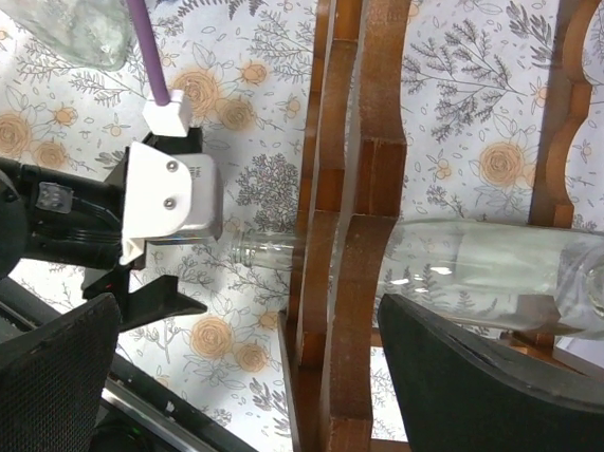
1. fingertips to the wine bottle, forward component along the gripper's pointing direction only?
About 5.0 inches along the axis.
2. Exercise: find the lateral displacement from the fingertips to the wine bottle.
7.1 inches right or so.
